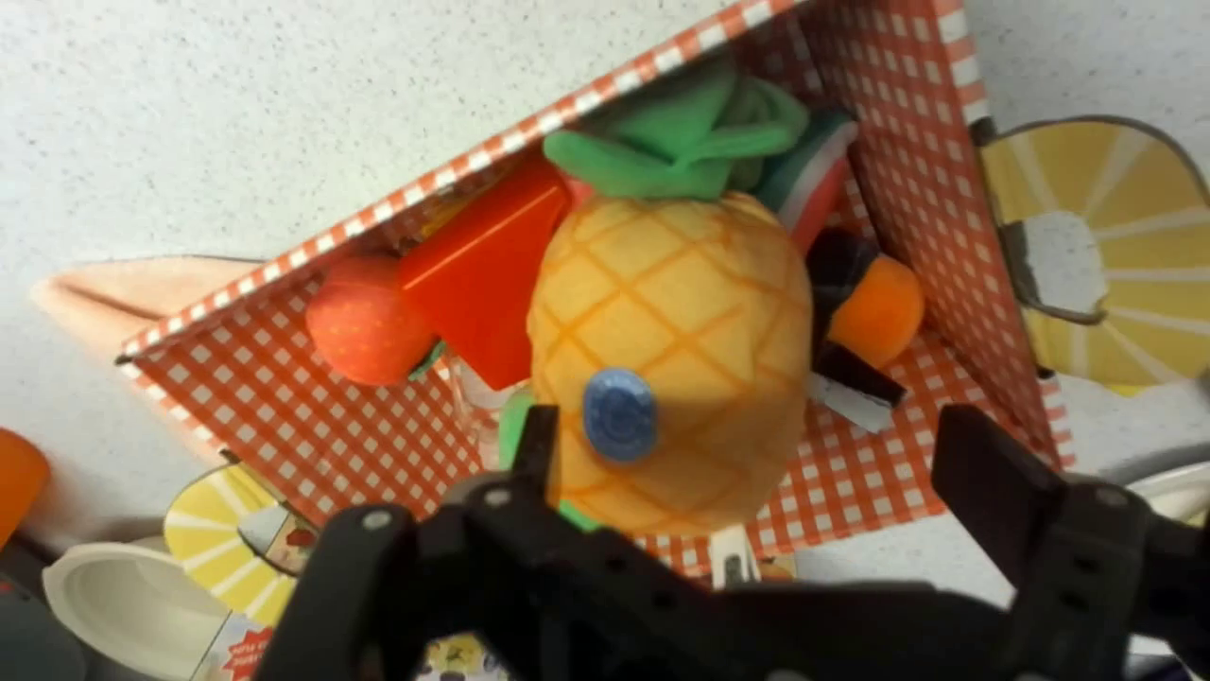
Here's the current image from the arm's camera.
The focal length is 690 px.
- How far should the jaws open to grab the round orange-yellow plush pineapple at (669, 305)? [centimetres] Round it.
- Around 7 cm across.
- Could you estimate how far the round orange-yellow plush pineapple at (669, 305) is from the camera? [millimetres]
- 168 mm, roughly.
